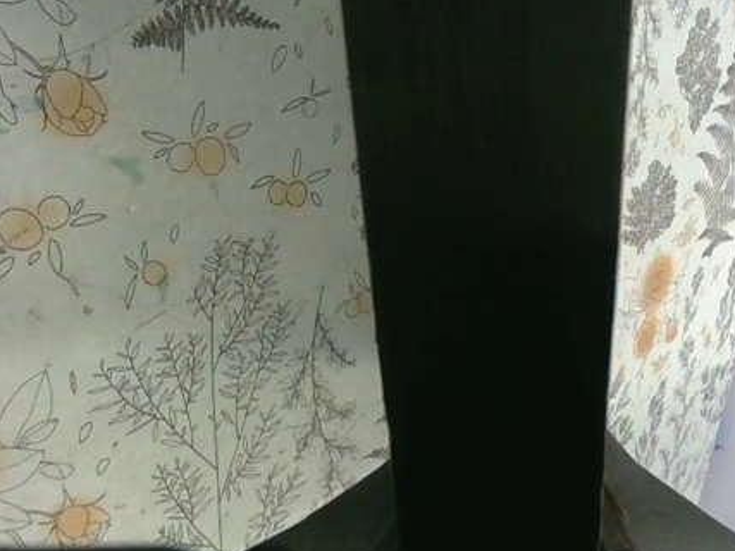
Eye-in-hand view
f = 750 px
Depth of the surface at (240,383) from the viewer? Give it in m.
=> 0.297 m
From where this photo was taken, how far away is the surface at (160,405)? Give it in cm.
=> 27.9 cm
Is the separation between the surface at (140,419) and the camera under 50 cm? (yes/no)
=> yes
